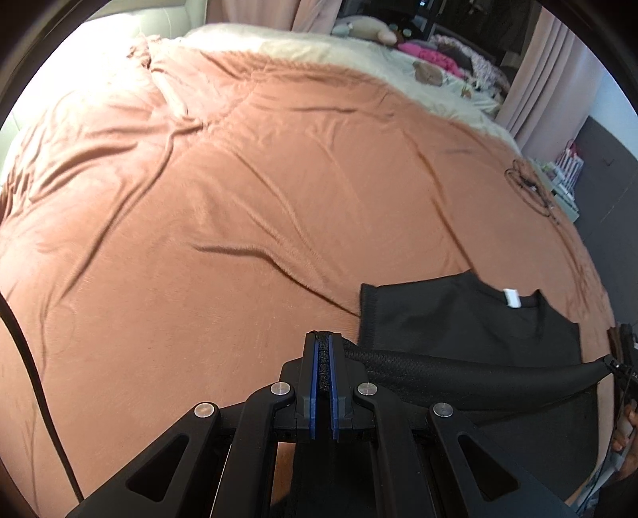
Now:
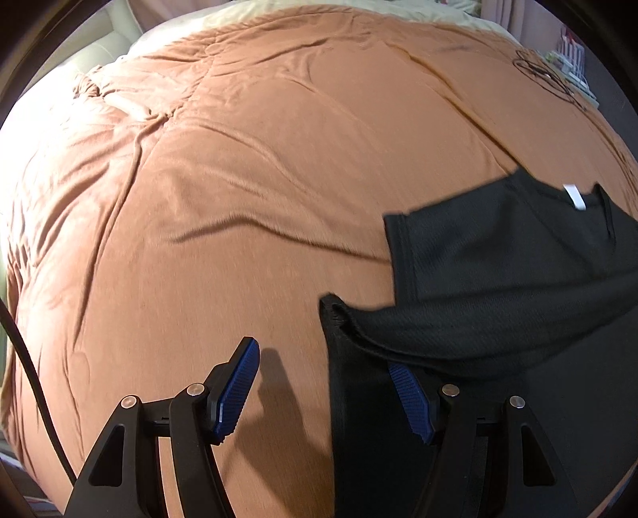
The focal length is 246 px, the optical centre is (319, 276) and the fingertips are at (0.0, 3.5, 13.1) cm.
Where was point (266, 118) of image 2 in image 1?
[290, 173]
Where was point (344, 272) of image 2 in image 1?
[325, 314]
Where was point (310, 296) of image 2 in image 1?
[299, 324]
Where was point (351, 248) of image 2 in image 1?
[334, 300]
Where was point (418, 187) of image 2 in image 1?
[389, 269]
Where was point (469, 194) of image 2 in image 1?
[423, 282]
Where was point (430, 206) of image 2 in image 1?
[393, 285]
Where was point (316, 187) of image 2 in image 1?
[318, 248]
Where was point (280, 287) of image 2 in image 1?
[278, 312]
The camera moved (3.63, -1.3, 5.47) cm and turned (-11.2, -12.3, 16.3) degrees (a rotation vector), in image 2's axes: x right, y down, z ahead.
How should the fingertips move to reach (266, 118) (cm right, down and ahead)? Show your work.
In image 1: (290, 173)
Lens distortion: too large to triangulate
Depth ≈ 21.9 cm
Right of the camera ≈ -5.7 cm
Down from the camera ≈ -16.9 cm
Offset = (right, down, depth) − fingertips = (-5.7, -16.9, 21.9) − (0.0, 3.5, 13.1) = (-5.7, -20.4, 8.8) cm
Is that point where the fingertips would close? no
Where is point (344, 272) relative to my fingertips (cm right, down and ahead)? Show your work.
In image 1: (325, 314)
Lens distortion: small
Without the rotation = (325, 314) rotated by (11.2, 12.3, -16.3) degrees = (382, 256)
Parallax in x = 382 − 344 = 38 px
Pixels from centre = 382 − 319 = 63 px
Depth = (focal length × move right − pixels from centre × move ahead) / parallax = (246 × 3.63 − 63 × 5.47) / 38 = (892.98 − 344.61) / 38 = 548.37 / 38 = 14.4 cm
Right of the camera = (x − centre x) × depth / focal length = (344 − 319) × 14.4 / 246 = 1.5 cm
Down from the camera = (y − centre y) × depth / focal length = (272 − 276) × 14.4 / 246 = -0.2 cm
Offset = (right, down, depth) − fingertips = (1.5, -0.2, 14.4) − (0.0, 3.5, 13.1) = (1.5, -3.7, 1.3) cm
Is that point where the fingertips would close? no
